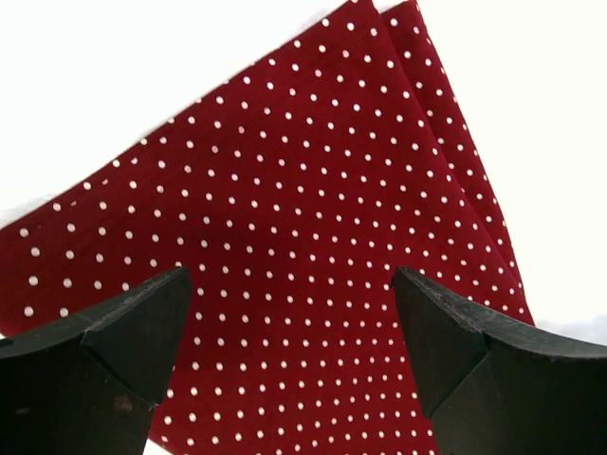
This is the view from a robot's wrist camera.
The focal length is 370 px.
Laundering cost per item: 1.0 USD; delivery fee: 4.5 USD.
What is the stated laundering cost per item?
1.0 USD per item
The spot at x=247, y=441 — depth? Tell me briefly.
0.199 m.
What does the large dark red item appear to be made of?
It appears to be made of woven fabric.
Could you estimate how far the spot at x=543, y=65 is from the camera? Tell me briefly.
Looks like 0.253 m.
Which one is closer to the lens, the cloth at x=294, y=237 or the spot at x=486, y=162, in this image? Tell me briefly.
That would be the cloth at x=294, y=237.
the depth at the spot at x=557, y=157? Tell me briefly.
Somewhere near 0.273 m.
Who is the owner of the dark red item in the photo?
The photo does not show who owns it, so I cannot tell.
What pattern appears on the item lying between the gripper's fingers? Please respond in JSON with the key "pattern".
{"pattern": "polka dots"}
